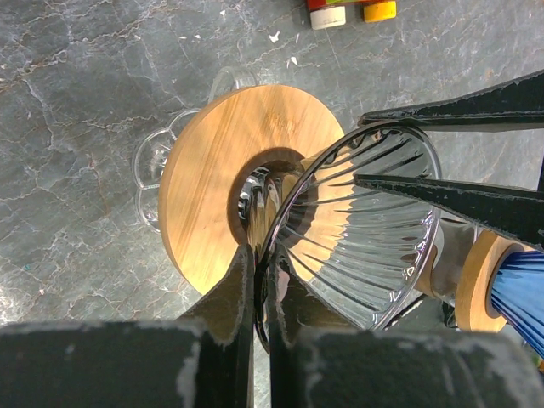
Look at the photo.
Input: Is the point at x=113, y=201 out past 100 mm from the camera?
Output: Yes
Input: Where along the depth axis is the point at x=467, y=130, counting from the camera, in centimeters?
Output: About 14.4 cm
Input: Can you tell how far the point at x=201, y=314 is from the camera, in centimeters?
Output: About 7.8 cm
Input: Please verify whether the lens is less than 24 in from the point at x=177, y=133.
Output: Yes
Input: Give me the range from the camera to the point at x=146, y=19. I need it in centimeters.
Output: About 22.6 cm
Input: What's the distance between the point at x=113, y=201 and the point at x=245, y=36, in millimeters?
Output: About 150 mm
